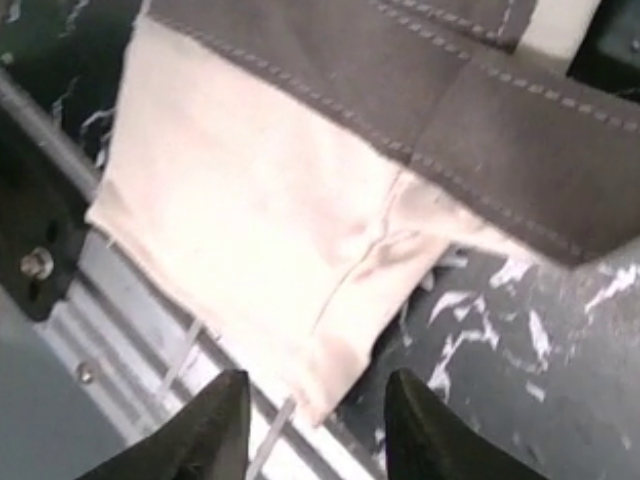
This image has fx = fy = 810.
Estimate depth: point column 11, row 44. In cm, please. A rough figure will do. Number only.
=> 34
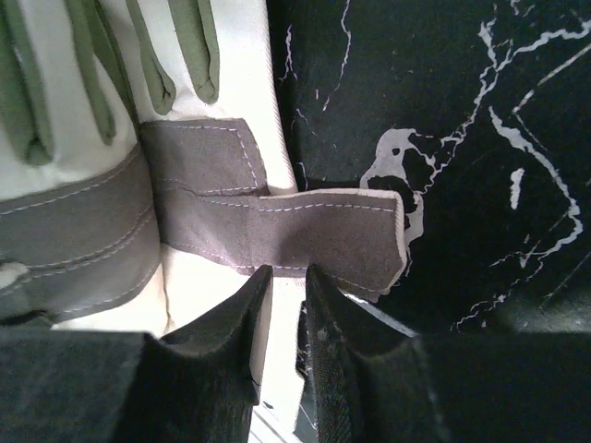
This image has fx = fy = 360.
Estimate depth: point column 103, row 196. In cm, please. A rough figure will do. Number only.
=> 15
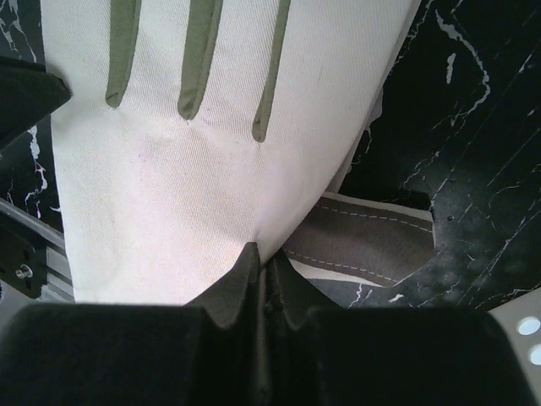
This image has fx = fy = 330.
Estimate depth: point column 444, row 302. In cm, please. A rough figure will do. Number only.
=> 17
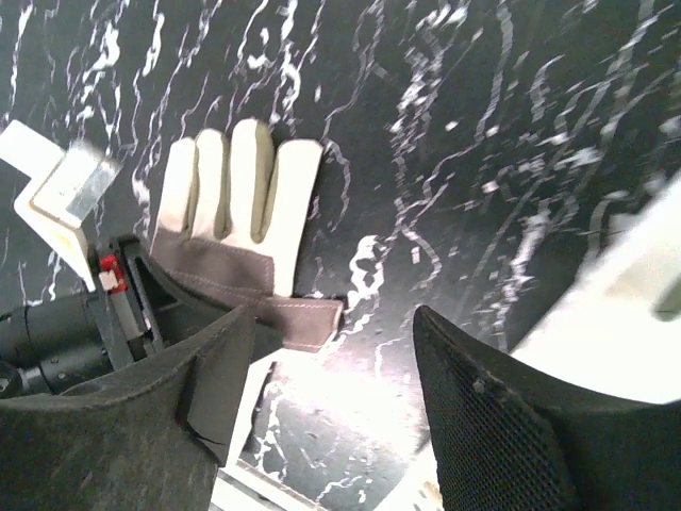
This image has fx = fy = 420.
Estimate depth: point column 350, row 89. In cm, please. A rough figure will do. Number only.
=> 30
